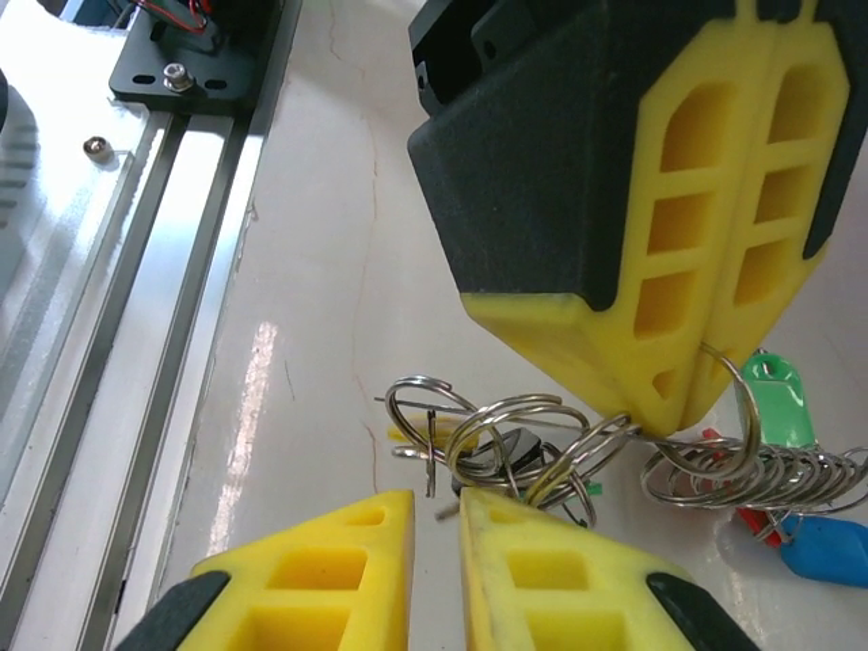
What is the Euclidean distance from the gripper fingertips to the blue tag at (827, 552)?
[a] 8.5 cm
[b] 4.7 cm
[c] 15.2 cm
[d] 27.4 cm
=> c
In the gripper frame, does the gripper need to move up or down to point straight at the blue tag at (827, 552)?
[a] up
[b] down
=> b
